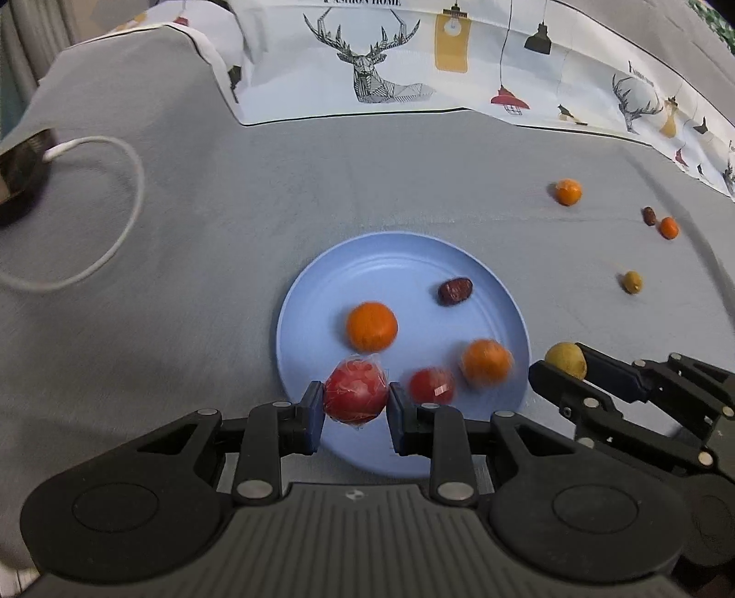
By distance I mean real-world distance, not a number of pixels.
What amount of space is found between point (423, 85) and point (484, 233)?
0.298m

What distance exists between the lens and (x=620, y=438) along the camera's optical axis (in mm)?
95

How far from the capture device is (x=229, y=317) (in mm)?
247

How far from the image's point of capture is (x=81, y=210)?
146mm

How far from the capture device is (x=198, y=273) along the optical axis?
0.245 m

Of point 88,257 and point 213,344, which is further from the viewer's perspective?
point 213,344

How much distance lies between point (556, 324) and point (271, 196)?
0.311m

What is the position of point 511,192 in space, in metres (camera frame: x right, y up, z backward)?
(0.187, 0.139, -0.371)

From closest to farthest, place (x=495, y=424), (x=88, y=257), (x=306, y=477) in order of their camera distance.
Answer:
(x=495, y=424) < (x=88, y=257) < (x=306, y=477)

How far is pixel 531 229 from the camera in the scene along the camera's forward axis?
347 millimetres

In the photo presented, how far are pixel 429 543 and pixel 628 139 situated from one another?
804 mm

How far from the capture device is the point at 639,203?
1.325 feet

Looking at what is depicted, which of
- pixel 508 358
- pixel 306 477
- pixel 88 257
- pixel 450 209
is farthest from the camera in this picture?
pixel 450 209

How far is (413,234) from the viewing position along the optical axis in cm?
29.3

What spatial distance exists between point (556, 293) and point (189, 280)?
13.34 inches

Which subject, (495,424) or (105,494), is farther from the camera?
(495,424)

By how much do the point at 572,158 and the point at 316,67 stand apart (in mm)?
426

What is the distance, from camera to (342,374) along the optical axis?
0.139 meters

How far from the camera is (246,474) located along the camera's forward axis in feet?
0.212

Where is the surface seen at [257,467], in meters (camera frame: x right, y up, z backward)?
(-0.022, -0.036, -0.068)

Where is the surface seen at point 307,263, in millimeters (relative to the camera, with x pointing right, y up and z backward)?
(-44, 37, -293)

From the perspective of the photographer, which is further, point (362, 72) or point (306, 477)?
point (362, 72)

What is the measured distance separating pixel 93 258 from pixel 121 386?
0.072 m
